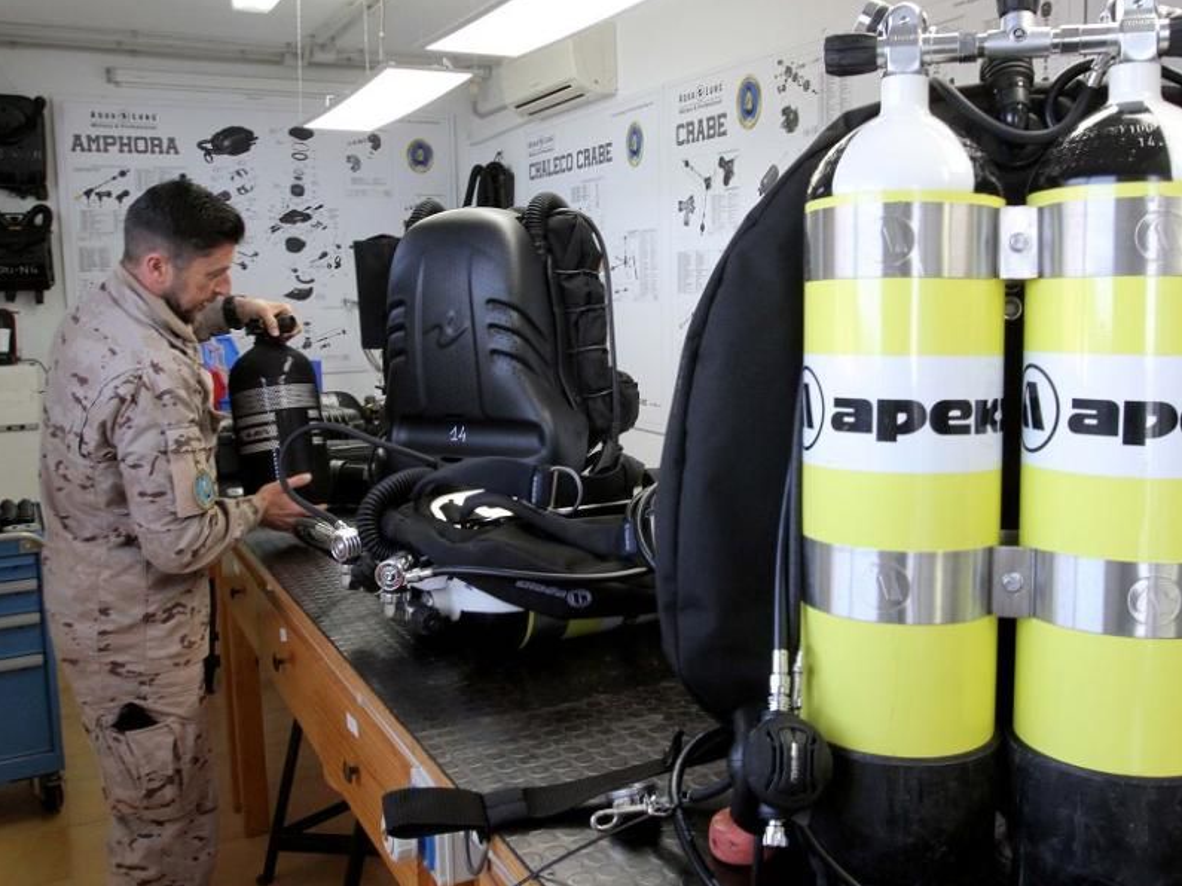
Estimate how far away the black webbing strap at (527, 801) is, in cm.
92.2
